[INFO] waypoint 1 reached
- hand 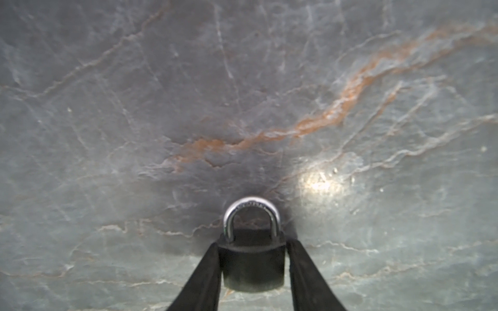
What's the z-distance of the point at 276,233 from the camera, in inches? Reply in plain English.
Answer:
Maybe 3.4 inches.
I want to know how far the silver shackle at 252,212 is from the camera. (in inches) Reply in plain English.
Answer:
Depth: 3.5 inches.
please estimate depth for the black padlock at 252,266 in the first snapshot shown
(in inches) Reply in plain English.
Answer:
It's about 3.2 inches away.
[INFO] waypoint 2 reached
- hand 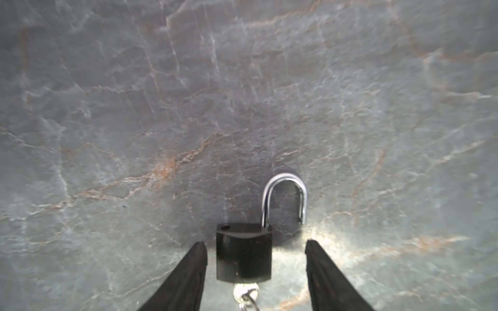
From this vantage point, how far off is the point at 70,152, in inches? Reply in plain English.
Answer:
I'd say 4.0 inches.
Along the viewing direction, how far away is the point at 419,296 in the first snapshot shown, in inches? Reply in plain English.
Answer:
The camera is 4.4 inches from the point at 419,296 in the first snapshot shown.
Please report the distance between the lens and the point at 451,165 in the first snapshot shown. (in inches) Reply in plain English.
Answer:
Roughly 3.1 inches from the viewpoint.
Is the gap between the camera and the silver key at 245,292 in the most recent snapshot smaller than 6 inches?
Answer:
Yep
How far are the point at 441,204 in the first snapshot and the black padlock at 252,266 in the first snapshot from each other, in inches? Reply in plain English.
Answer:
approx 3.8 inches
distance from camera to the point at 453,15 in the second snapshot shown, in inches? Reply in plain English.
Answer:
About 3.6 inches from the camera.
